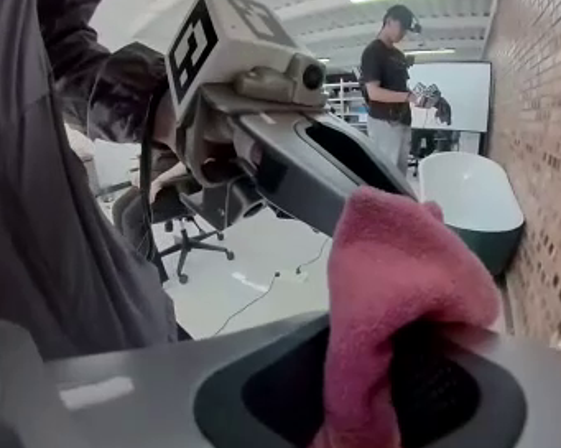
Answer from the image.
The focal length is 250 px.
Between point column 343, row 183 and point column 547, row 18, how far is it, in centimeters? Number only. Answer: 139.4
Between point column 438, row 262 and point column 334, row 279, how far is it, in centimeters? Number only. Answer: 3.9
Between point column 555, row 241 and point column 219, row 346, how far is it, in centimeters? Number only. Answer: 102.2
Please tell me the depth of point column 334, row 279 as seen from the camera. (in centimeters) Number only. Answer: 9.1
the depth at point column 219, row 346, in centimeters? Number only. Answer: 7.6
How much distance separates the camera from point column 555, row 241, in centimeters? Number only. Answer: 51.2
